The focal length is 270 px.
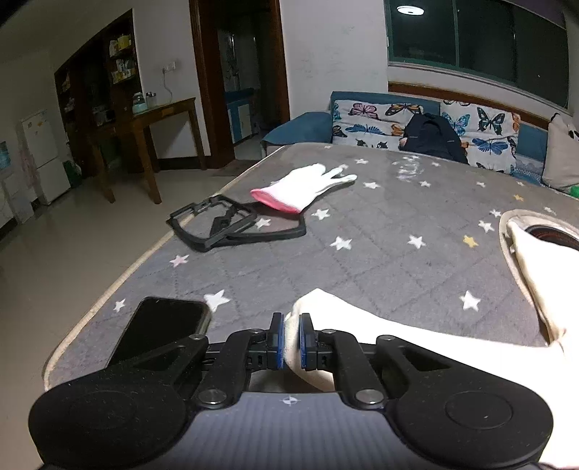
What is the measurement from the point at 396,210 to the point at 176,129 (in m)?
2.784

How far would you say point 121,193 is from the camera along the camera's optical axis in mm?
2460

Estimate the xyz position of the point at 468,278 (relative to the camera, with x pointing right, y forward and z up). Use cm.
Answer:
(18.2, 23.3, -2.5)

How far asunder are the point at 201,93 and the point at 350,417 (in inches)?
107.36

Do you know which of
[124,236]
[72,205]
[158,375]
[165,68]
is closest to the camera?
[158,375]

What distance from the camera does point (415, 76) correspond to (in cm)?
182.9

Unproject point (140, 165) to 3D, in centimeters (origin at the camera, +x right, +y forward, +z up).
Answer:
(-184.7, 278.2, 107.6)

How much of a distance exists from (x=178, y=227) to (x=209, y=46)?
258.1 cm

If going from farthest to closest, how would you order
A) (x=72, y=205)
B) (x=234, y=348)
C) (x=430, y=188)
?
(x=72, y=205) → (x=430, y=188) → (x=234, y=348)

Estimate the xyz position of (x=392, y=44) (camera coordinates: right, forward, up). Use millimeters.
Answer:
(970, 1857, 2010)

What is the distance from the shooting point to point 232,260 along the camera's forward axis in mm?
288

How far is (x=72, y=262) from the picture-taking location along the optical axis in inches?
60.99

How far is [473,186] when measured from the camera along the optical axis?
1.332 feet

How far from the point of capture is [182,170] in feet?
8.796

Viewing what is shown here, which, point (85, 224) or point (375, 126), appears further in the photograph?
point (85, 224)

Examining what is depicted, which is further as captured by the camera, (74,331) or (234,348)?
(74,331)

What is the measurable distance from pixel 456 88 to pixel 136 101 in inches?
124.50

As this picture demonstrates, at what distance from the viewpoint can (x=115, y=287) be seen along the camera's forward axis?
0.264 m

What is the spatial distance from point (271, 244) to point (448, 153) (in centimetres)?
143.8

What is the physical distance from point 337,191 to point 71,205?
3.597 meters

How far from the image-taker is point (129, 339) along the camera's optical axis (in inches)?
7.62

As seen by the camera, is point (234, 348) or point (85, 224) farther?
point (85, 224)

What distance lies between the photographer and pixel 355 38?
4.760 feet
